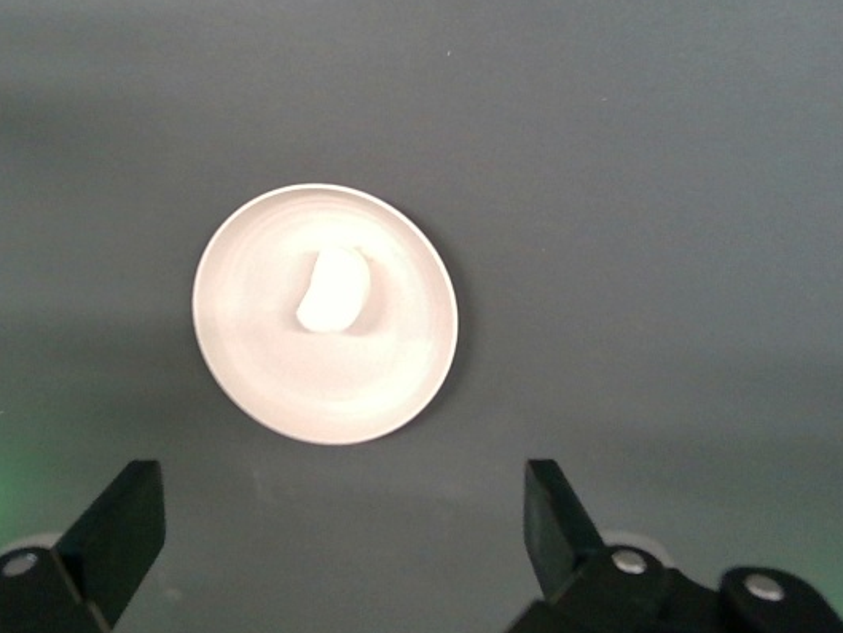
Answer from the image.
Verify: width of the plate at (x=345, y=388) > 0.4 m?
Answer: No.
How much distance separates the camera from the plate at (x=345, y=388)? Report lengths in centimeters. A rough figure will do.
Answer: It's 48 cm away.
